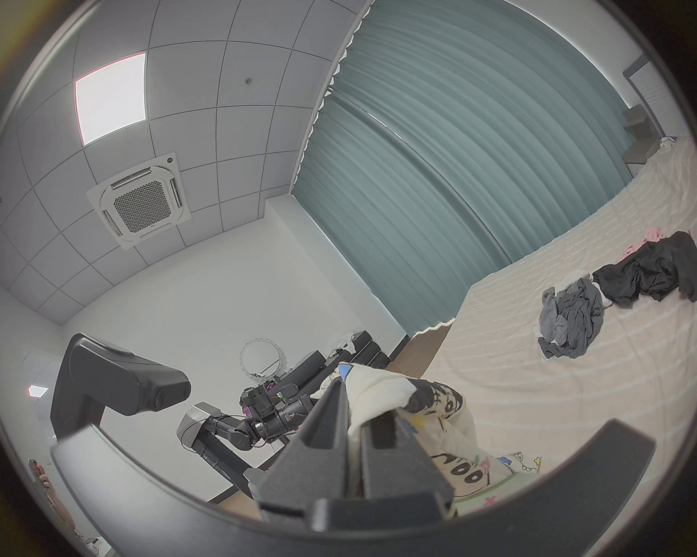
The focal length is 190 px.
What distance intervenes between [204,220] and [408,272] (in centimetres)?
268.0

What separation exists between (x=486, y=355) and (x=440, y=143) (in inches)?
61.04

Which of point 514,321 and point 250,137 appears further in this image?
point 250,137

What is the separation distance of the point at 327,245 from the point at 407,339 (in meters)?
1.769

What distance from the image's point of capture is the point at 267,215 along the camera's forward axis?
2.783 meters

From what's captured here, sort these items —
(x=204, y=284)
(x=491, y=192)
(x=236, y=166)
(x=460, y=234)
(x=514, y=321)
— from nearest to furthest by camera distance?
(x=514, y=321) → (x=491, y=192) → (x=460, y=234) → (x=236, y=166) → (x=204, y=284)

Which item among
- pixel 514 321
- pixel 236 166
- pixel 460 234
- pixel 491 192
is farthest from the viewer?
pixel 236 166

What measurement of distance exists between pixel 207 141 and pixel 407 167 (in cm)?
194.1

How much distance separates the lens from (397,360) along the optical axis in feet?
7.331

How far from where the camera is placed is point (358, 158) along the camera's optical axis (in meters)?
1.801

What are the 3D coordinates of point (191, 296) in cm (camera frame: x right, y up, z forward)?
(-200.4, -22.4, 196.8)

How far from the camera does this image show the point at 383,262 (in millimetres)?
2270

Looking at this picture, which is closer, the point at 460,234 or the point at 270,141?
the point at 460,234

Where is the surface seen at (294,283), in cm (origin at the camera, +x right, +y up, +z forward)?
(-75.6, -6.7, 258.5)

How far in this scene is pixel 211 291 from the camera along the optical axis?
210.9cm

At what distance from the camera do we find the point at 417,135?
130.6 cm

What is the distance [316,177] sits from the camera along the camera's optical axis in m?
2.349

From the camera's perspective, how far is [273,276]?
253.0cm

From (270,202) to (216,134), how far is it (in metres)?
1.362

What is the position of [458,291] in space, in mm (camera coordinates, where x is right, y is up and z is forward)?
(1121, -122, 1741)

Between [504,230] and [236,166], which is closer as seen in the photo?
[504,230]

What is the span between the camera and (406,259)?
2.022 meters

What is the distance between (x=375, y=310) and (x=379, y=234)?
1.047 meters
